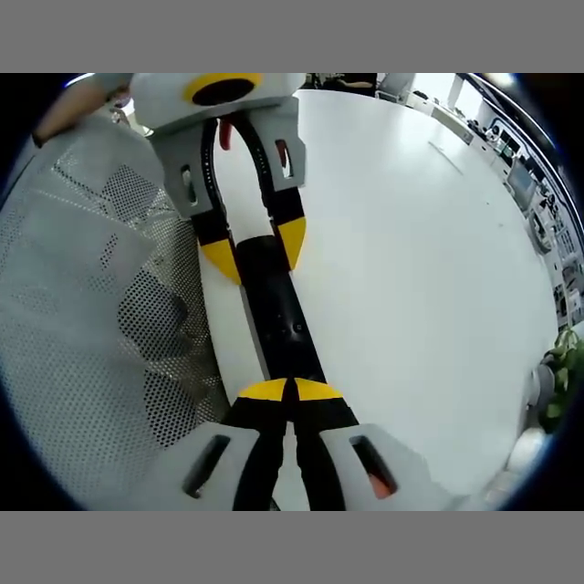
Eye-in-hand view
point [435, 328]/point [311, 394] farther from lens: point [435, 328]
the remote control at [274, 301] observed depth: 14.4 cm
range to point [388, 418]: 12.3 cm
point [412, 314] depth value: 15.2 cm
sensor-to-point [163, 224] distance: 17.5 cm
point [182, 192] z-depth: 9.2 cm
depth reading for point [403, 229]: 18.3 cm
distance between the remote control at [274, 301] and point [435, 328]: 15.8 cm
